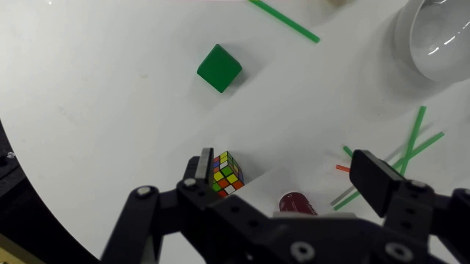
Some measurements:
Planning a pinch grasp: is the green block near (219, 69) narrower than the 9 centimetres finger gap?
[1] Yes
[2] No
[1] Yes
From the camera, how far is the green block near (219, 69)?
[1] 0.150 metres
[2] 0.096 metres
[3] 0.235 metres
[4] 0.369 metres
[4] 0.369 metres
